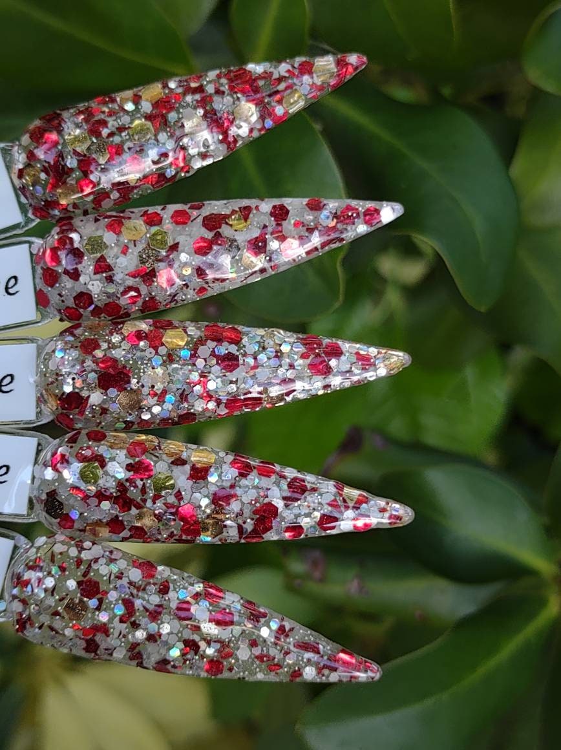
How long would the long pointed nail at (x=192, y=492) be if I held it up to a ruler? 43 millimetres.
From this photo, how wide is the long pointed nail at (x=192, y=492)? 11 millimetres.
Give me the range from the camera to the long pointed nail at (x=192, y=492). 115 millimetres.
